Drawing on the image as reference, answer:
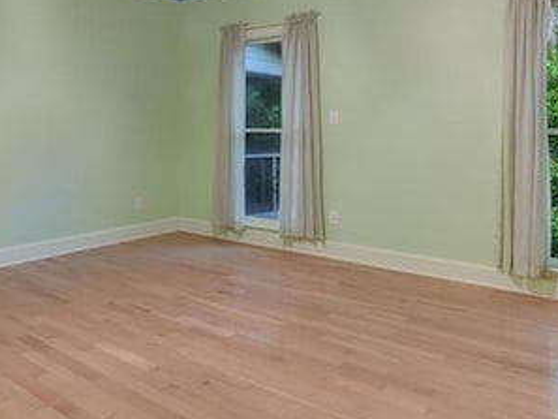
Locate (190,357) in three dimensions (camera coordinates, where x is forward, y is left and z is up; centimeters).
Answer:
(262, 46, -72)

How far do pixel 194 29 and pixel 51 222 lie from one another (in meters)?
2.54

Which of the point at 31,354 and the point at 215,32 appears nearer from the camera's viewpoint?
the point at 31,354

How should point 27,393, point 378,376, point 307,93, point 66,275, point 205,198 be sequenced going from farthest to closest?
1. point 205,198
2. point 307,93
3. point 66,275
4. point 378,376
5. point 27,393

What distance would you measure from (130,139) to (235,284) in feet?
6.68

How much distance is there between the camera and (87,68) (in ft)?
14.5

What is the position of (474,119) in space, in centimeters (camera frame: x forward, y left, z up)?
(400, -139, 69)

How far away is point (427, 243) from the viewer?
431 cm

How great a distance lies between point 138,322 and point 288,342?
0.87 m

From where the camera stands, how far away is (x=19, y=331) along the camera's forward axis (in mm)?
2756

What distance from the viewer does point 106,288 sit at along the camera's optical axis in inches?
140

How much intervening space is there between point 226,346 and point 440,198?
2.23 m

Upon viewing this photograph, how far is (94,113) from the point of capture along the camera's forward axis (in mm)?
4557

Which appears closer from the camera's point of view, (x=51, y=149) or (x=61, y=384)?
(x=61, y=384)

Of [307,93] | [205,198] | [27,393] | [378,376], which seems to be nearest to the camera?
[27,393]

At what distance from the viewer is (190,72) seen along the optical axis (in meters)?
5.37

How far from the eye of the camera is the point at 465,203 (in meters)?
4.13

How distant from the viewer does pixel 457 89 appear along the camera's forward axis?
4.03 metres

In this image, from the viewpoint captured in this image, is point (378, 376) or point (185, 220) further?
point (185, 220)

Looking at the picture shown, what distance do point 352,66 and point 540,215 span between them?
1.75 m

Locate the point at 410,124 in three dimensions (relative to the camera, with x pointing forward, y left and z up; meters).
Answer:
(4.25, -1.01, 0.70)

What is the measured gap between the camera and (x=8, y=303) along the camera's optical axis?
316cm

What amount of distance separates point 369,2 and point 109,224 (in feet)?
10.2
